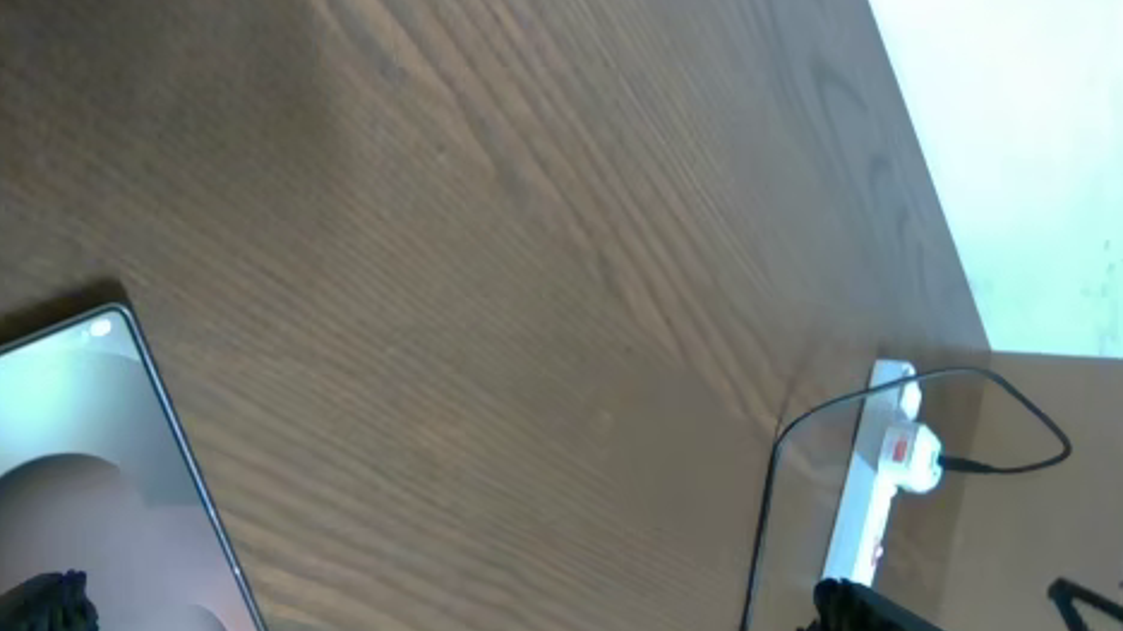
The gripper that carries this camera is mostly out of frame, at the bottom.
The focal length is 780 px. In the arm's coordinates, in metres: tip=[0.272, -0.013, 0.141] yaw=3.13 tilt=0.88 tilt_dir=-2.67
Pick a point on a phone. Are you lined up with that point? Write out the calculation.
Phone: at (10, 473)
Spot straight below the gripper: (48, 447)
Error right in the image ≈ -0.008 m
Error up in the image ≈ -0.005 m
Image right, in the arm's axes = (cos(yaw), sin(yaw)) = (cos(3.13), sin(3.13)) = (-1.000, 0.012)
Image up, in the arm's axes = (-sin(yaw), cos(yaw)) = (-0.012, -1.000)
Move = error right * image right + error up * image up = -0.008 * (-1.000, 0.012) + (-0.005) * (-0.012, -1.000) = (0.008, 0.005) m
Target = tip + move = (0.272, -0.013) + (0.008, 0.005) = (0.280, -0.008) m
Distance to move = sqrt(0.008^2 + 0.005^2) = 0.009 m
Lined up (within 0.02 m)? 0.009 < 0.02, so yes
